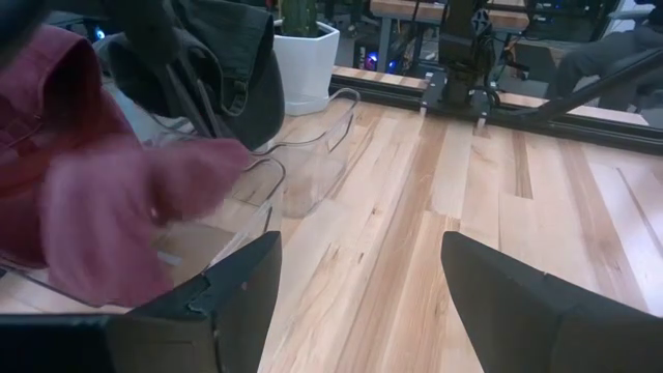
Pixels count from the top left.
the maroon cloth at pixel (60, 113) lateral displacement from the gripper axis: 268mm to the left
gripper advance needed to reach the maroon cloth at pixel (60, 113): 220mm
